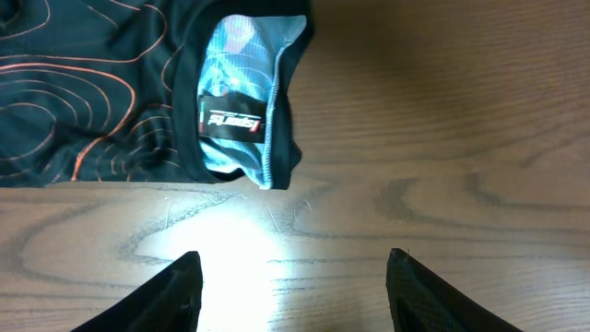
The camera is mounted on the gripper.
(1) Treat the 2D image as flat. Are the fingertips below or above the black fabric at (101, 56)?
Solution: below
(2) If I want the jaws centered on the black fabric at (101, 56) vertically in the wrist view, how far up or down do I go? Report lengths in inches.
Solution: 2.1in up
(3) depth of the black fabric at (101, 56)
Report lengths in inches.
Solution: 8.9in
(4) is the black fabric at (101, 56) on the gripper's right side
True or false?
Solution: false
